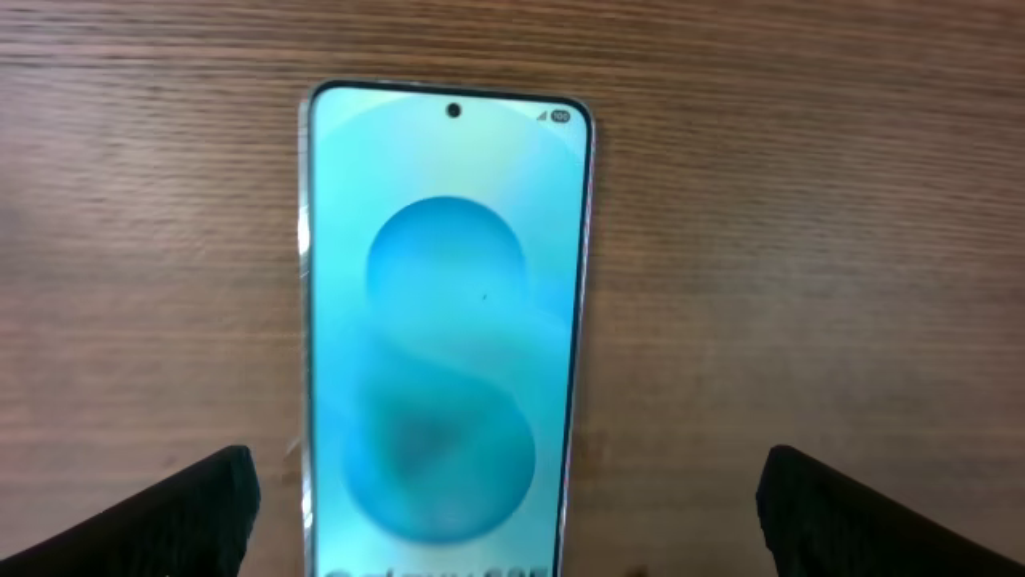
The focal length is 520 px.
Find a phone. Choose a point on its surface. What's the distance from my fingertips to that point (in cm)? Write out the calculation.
Where the fingertips would meet: at (508, 474), depth ≈ 9.5 cm
Phone: at (446, 170), depth ≈ 12.6 cm
Ahead = object depth - fingertip depth = 12.6 - 9.5 = 3.1 cm
Right of the fingertips ≈ -1.5 cm
Down from the fingertips ≈ -6.3 cm
Total distance = √(ahead² + right² + down²) = √(3.1² + (-1.5)² + (-6.3)²) = 7.2 cm
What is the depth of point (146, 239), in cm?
12.8
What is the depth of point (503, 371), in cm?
13.7
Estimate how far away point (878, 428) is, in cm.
16.4
